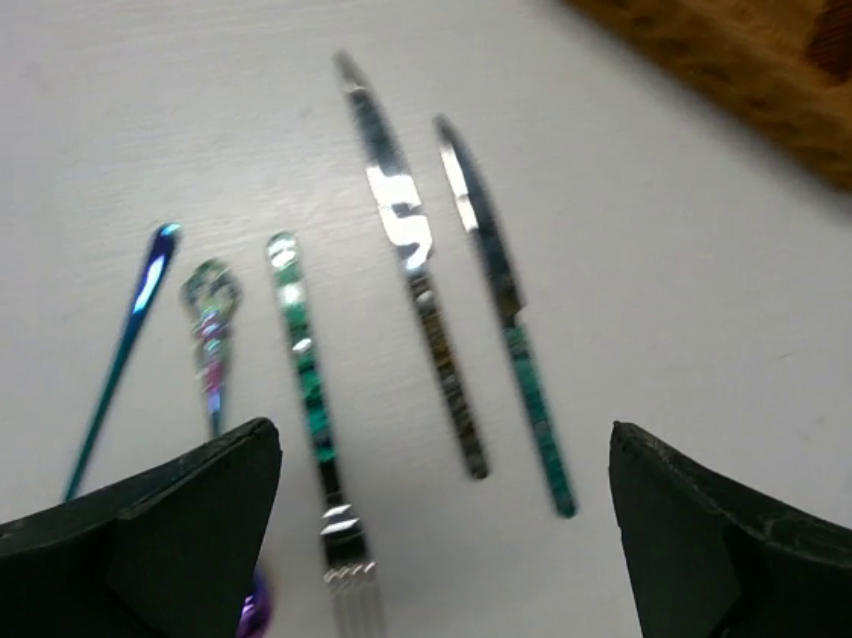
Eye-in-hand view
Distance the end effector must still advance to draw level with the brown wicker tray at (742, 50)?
About 23.6 cm, forward only.
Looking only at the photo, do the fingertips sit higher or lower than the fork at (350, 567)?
The fingertips are higher in the photo.
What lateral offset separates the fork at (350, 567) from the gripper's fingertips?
Around 5.5 cm to the left.
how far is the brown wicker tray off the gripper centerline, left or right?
About 14.6 cm to the right, I think.
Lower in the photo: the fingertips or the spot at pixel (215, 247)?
In the photo, the fingertips appear lower than the spot at pixel (215, 247).
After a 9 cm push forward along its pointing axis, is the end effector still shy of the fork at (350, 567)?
nope
